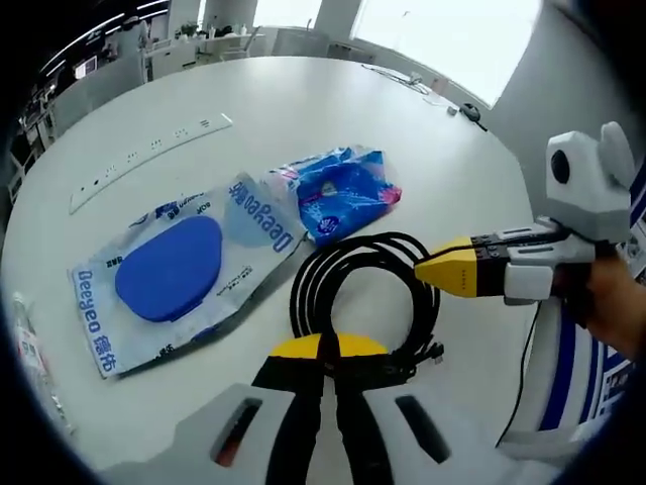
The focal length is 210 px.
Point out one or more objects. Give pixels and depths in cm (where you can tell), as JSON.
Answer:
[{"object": "white power strip", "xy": [151, 152]}, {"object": "black coiled cable", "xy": [363, 293]}, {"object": "white table", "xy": [303, 111], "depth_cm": 33.5}, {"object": "blue tissue pack", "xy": [343, 191], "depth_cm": 21.9}]

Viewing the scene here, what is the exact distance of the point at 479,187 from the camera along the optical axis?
1.208 ft

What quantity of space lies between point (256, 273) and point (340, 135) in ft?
0.863

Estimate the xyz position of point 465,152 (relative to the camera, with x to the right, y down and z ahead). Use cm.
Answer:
(39.0, -25.0, 47.5)

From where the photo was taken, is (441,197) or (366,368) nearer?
(366,368)

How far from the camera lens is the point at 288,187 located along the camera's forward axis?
0.173 metres

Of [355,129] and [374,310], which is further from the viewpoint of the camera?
[355,129]

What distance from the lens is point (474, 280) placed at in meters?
0.104

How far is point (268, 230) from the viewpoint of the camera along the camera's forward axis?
15.6 cm

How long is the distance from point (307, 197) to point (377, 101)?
1.564 ft

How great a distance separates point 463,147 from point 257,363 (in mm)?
693

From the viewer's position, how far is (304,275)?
0.523 ft

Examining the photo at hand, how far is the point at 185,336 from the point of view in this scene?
10.5 centimetres

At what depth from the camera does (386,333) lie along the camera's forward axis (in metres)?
0.157

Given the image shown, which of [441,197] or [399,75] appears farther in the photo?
[399,75]

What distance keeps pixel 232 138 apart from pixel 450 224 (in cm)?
32.4

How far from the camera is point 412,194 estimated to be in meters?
0.270

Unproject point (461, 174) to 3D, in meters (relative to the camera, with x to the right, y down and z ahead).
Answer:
(0.281, -0.139, 0.369)
